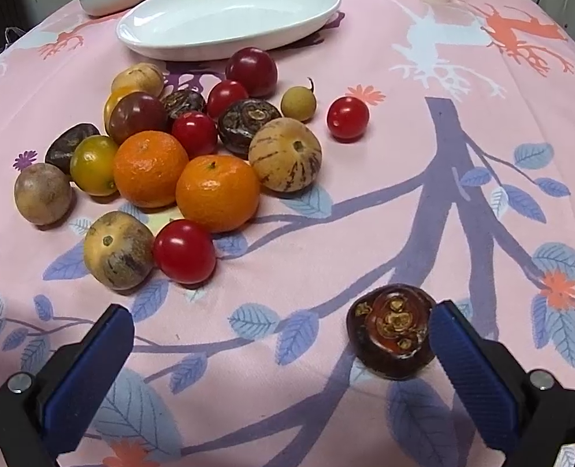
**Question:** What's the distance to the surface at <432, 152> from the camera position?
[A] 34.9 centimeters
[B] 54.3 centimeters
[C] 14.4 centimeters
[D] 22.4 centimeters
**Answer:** [D] 22.4 centimeters

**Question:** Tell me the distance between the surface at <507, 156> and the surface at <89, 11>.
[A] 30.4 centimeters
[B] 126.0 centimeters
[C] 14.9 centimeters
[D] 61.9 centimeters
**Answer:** [D] 61.9 centimeters

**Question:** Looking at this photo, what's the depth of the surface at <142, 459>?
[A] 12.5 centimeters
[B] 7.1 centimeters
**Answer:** [A] 12.5 centimeters

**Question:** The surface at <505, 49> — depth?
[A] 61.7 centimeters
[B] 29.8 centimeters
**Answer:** [B] 29.8 centimeters

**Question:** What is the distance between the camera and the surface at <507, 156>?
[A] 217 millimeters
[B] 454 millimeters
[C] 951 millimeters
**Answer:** [A] 217 millimeters

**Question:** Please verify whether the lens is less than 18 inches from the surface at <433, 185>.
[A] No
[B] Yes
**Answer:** [B] Yes

